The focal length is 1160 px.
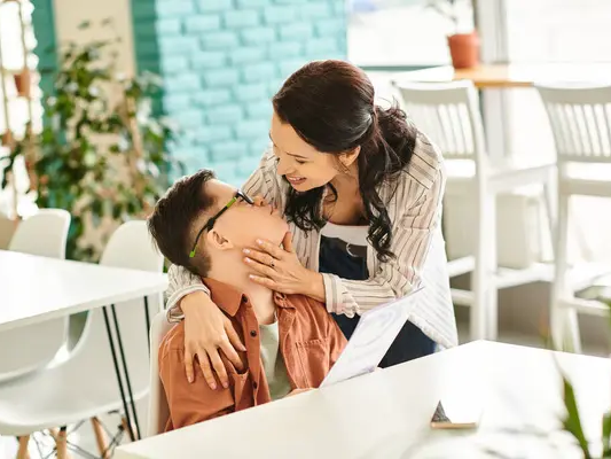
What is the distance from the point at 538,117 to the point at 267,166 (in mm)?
2802

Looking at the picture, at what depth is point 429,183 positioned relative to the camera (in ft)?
7.31

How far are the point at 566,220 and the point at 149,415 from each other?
2361mm

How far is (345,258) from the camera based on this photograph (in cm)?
238

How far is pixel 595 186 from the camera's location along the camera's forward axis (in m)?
3.91

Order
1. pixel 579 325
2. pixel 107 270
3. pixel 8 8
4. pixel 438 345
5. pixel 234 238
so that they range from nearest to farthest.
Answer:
1. pixel 234 238
2. pixel 438 345
3. pixel 107 270
4. pixel 579 325
5. pixel 8 8

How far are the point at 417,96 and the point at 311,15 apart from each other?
1.22 metres

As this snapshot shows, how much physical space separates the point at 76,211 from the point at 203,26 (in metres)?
1.04

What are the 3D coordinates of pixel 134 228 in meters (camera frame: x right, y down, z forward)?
(-0.47, 0.00, 3.20)

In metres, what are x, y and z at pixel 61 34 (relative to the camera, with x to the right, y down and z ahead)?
(-1.12, -0.89, 5.33)

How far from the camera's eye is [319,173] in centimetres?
214

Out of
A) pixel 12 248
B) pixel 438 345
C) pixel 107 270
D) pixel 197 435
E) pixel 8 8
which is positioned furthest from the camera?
pixel 8 8

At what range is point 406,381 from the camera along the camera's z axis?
1.85 meters

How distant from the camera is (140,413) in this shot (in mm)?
3402

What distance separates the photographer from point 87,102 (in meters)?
4.78

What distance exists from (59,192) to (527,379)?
3.47 metres

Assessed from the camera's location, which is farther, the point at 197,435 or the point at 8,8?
the point at 8,8

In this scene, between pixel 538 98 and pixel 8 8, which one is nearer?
pixel 538 98

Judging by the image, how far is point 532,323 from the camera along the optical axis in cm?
488

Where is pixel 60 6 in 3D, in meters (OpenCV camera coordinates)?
(-1.12, -1.02, 5.28)

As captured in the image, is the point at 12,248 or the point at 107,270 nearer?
the point at 107,270

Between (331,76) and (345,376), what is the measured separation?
1.79 ft

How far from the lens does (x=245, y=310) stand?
6.72 feet
